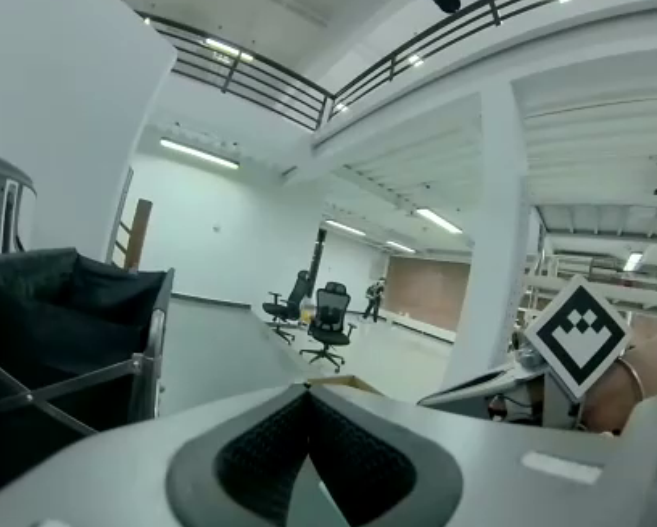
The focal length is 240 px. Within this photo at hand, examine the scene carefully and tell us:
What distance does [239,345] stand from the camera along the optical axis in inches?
94.60

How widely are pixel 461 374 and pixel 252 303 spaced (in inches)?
146.46

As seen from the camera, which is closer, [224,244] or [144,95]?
[144,95]

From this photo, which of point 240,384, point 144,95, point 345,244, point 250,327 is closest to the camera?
point 144,95

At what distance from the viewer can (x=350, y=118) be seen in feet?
8.014

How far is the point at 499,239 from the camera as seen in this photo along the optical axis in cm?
115.9

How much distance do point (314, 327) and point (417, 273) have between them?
3.230 metres

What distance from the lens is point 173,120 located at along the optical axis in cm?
254.7

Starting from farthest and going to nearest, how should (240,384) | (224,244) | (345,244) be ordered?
(345,244), (224,244), (240,384)

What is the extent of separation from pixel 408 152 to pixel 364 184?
1.062 meters

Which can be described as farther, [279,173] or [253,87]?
[279,173]

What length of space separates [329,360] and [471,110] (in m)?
3.174

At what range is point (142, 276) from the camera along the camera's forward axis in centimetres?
95.1

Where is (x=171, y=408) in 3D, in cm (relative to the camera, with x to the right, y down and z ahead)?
(-86.2, 81.4, 107.0)

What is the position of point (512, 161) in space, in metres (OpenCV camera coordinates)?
(1.035, -0.564, 1.145)

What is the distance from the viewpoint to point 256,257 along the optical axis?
4205 millimetres

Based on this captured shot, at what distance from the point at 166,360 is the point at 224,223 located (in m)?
2.734

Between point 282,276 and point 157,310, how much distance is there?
416.6 cm

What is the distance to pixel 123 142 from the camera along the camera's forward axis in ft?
2.967

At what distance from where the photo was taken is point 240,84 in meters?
2.638

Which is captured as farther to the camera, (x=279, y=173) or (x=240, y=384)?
(x=279, y=173)

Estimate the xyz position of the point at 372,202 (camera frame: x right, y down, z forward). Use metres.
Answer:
(0.892, -1.225, 4.783)

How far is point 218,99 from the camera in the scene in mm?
2476
